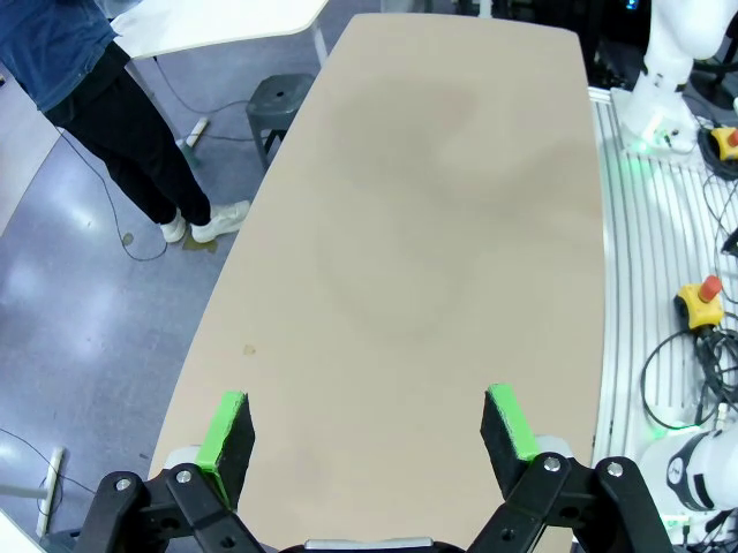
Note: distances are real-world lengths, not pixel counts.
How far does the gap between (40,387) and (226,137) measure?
1.704 metres

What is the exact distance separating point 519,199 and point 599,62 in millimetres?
2042

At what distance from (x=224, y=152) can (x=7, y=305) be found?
171.9 centimetres

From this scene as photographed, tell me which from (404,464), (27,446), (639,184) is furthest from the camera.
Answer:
(27,446)

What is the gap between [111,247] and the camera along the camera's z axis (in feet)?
6.366

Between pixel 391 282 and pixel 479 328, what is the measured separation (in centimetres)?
14.3

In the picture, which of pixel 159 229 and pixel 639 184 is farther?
pixel 159 229

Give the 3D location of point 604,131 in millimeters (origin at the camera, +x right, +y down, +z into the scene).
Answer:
(579, -372, 862)

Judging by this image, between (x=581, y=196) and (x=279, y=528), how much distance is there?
68.3cm

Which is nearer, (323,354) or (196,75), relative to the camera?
(323,354)

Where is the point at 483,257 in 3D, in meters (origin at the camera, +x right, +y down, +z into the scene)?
(0.172, -0.040, 0.606)

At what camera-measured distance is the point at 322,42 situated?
134.0 cm

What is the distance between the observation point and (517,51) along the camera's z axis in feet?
2.702

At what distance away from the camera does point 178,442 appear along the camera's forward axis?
1.787 ft

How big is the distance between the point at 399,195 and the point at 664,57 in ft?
2.204

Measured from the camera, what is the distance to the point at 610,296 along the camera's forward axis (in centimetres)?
68.7

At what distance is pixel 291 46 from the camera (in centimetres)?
250.6

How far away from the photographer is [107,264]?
6.214ft

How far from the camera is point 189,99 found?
7.926 feet

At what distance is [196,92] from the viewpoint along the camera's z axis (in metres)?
2.437

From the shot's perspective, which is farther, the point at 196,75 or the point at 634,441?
the point at 196,75

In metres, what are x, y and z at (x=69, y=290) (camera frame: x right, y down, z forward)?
(-1.618, 0.037, 1.868)

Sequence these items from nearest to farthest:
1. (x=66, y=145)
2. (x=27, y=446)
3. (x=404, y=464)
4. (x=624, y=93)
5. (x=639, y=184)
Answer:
(x=404, y=464)
(x=639, y=184)
(x=624, y=93)
(x=27, y=446)
(x=66, y=145)
